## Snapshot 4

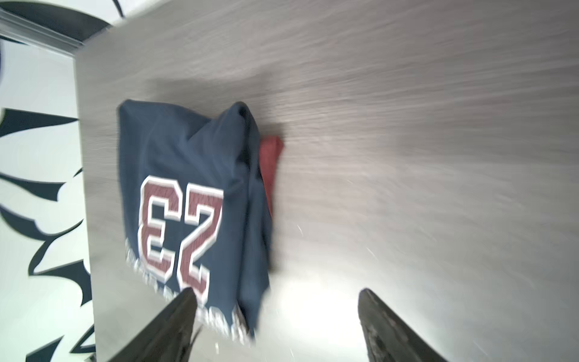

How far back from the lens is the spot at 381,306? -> 3 inches
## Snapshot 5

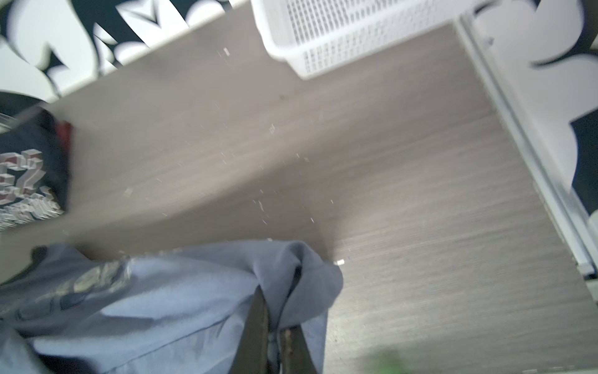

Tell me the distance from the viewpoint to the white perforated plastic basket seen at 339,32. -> 11 inches
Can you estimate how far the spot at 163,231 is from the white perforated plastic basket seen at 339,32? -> 18 inches
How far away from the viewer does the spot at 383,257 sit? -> 12 inches
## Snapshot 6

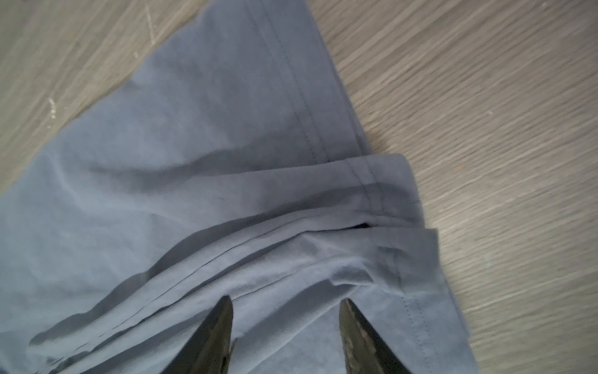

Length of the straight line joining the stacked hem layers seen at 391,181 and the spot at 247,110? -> 3 inches
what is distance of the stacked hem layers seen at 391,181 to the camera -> 4 inches
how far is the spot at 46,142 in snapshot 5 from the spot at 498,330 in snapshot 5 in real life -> 36 inches
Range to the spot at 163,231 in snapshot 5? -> 17 inches
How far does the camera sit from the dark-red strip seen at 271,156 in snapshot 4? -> 8 inches
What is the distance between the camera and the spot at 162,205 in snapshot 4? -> 9 inches
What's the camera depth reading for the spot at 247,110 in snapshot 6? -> 5 inches
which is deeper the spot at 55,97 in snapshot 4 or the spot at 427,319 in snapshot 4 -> the spot at 55,97 in snapshot 4
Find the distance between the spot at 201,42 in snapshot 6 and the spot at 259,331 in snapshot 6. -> 7 inches
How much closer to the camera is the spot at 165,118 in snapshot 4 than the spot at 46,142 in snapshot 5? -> 11 inches
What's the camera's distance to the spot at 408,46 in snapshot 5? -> 14 inches
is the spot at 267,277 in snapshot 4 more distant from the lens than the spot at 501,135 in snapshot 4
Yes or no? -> yes
